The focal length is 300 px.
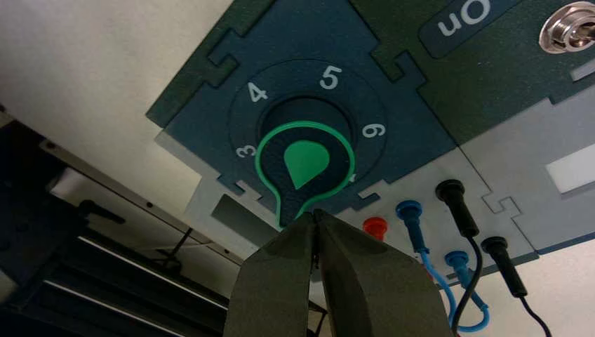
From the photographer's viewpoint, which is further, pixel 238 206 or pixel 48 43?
pixel 48 43

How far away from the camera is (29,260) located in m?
0.274

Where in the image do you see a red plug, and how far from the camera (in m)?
(375,225), 0.170 m

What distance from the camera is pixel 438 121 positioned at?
0.129m

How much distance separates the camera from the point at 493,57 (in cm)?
11.0

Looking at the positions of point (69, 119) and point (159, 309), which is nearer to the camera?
point (69, 119)

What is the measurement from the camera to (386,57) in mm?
114

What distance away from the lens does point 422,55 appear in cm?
11.2

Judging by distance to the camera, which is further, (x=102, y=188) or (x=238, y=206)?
(x=102, y=188)

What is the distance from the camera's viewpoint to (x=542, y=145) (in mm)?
132

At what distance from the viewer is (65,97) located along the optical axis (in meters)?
0.238

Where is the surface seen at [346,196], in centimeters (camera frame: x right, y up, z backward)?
(2.7, -1.6, -16.0)

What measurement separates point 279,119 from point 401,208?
0.086 m

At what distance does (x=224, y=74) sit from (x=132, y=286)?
1.048ft

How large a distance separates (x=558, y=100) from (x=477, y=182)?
0.048 m

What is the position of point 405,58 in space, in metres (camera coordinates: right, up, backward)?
(0.042, 0.041, -0.113)

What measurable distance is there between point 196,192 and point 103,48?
5.28 inches

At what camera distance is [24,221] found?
284 millimetres
